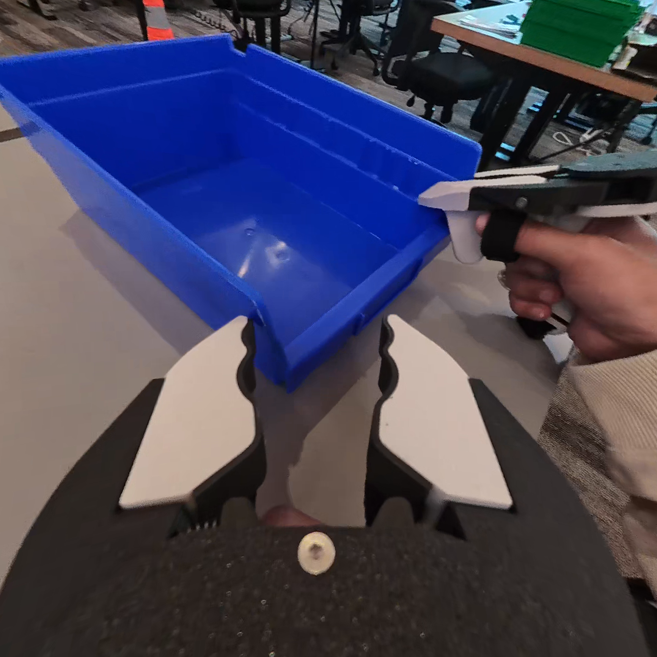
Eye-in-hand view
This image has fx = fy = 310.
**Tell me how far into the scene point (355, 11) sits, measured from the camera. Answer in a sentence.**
Along the camera's viewing axis, point (355, 11) is 2754 mm out.

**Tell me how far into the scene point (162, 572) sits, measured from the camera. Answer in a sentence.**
Along the camera's viewing axis, point (162, 572) is 44 mm out.

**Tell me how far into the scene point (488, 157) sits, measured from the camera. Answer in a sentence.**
Along the camera's viewing axis, point (488, 157) is 1338 mm out.

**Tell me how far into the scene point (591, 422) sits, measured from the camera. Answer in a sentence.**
Along the camera's viewing axis, point (591, 422) is 1067 mm out.

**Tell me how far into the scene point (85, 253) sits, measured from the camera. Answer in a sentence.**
Along the camera's viewing axis, point (85, 253) is 252 mm out.

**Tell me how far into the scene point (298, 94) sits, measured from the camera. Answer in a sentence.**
Along the camera's viewing axis, point (298, 94) is 294 mm out.

